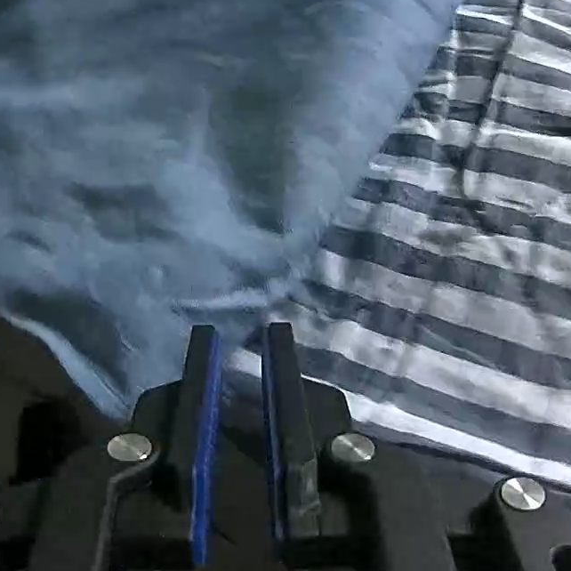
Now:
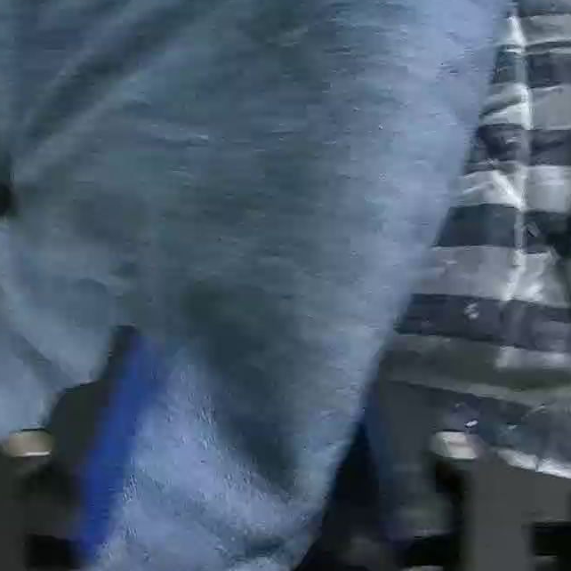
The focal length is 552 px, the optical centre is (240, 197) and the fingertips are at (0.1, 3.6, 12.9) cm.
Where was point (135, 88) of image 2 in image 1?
[178, 23]
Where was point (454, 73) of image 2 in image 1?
[406, 54]
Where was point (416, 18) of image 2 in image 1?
[394, 15]
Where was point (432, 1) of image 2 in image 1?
[406, 8]
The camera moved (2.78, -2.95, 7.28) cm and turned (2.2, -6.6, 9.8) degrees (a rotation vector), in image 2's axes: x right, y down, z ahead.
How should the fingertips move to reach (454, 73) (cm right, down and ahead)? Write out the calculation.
Match in image 1: (406, 54)
Lens distortion: too large to triangulate
Depth ≈ 11.7 cm
Right of the camera ≈ 4.9 cm
Down from the camera ≈ -2.8 cm
From the fingertips = (right, down, depth) - fingertips = (4.9, -2.8, 11.7) - (0.1, 3.6, 12.9) = (4.8, -6.4, -1.2) cm
Between the fingers? no
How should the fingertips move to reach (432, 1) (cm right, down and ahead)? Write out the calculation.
Match in image 1: (406, 8)
Lens distortion: too large to triangulate
Depth ≈ 12.0 cm
Right of the camera ≈ 4.6 cm
Down from the camera ≈ -4.7 cm
From the fingertips = (right, down, depth) - fingertips = (4.6, -4.7, 12.0) - (0.1, 3.6, 12.9) = (4.5, -8.3, -0.9) cm
Between the fingers? no
